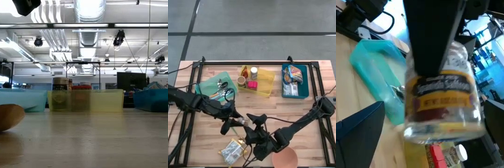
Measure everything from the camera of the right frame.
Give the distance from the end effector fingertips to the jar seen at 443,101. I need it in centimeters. 3.9
